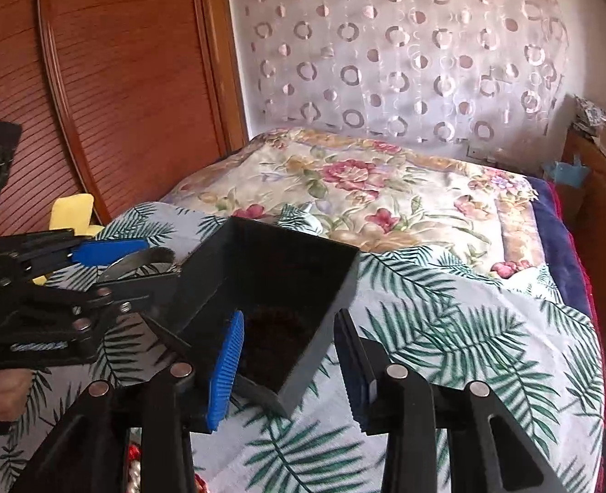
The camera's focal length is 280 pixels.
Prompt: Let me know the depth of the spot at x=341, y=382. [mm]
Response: 189mm.

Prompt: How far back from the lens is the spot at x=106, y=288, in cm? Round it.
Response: 11cm.

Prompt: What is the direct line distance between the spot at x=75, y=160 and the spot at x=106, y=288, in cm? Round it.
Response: 85cm.

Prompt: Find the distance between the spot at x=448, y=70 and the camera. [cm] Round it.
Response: 136cm.

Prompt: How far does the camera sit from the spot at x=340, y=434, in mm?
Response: 159mm.

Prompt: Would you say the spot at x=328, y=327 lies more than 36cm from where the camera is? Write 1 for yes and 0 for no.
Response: 0

